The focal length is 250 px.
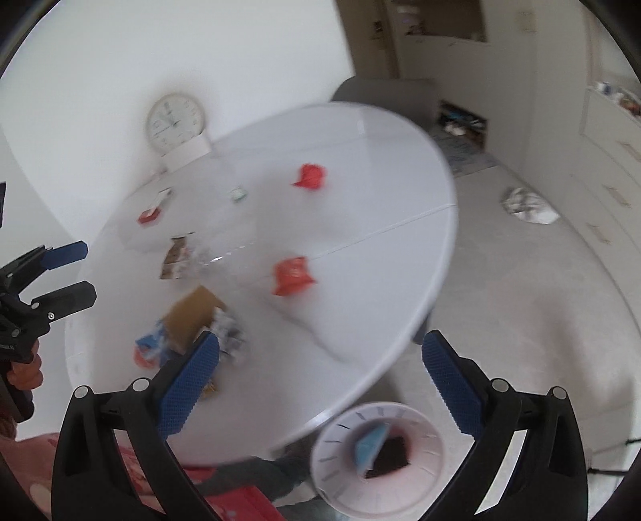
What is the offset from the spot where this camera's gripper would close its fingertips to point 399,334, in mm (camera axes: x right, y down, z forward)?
(90, 44, 136)

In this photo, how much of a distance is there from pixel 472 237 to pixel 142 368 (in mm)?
1489

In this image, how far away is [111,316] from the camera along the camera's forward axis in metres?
0.407

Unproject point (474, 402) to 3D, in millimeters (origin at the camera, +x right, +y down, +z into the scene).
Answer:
(50, 44, 58)

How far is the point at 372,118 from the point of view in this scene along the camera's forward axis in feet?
2.073

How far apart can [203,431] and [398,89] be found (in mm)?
1022

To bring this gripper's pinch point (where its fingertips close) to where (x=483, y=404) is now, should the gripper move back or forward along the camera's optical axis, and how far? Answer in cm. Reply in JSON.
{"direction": "back", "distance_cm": 7.4}

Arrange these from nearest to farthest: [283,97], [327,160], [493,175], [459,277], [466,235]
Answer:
[327,160] < [283,97] < [459,277] < [466,235] < [493,175]

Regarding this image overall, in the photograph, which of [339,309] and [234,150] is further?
[234,150]

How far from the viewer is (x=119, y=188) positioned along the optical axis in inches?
32.34

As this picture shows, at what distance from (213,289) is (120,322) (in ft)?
0.875

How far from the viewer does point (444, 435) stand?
2.277 feet

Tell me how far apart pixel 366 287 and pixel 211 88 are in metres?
0.929

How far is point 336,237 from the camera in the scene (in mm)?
375

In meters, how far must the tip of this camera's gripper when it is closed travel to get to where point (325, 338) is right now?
0.165

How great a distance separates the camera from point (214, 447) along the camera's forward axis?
0.731 ft

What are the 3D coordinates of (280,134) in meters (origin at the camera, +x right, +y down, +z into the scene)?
(-0.128, -0.417, 0.709)

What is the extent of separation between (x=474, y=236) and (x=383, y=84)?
94.4 centimetres

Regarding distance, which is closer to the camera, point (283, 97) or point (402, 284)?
point (402, 284)

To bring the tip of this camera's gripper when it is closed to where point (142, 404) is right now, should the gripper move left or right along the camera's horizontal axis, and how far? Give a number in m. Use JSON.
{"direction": "left", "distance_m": 0.055}

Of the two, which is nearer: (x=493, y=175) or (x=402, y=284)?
(x=402, y=284)

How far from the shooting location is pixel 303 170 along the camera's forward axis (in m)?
0.442

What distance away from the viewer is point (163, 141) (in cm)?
74.8

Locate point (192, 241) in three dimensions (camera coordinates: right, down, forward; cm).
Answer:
(-27.0, -4.8, 47.2)

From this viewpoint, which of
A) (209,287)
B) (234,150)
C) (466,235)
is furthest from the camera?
(466,235)

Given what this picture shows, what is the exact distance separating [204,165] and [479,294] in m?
1.279

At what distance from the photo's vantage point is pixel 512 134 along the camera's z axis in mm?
1187
